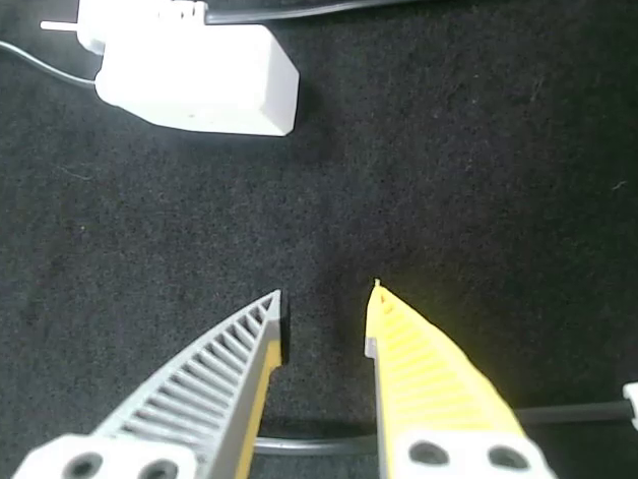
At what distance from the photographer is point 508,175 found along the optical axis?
0.157m

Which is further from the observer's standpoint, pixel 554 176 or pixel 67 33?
pixel 67 33

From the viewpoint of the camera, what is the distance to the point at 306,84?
7.04 inches

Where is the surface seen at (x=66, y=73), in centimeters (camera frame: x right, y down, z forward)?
(-11.7, -7.7, 21.2)

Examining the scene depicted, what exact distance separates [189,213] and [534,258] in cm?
13.2

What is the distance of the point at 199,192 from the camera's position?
0.189 meters

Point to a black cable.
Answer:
(299, 443)

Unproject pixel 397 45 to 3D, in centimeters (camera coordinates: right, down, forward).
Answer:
(2.9, -7.2, 17.0)

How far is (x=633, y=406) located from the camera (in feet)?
0.462

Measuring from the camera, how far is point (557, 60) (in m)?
0.155

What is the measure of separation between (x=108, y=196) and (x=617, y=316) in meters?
0.199

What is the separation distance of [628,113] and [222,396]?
150 millimetres

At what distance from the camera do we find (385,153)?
169 millimetres

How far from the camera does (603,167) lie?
0.490ft

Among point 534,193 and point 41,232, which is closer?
point 534,193

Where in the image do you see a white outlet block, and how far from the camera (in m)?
(197, 76), 0.143 m

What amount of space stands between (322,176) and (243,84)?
1.93 inches

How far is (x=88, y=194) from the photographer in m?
0.204

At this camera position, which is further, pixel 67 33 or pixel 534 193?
pixel 67 33
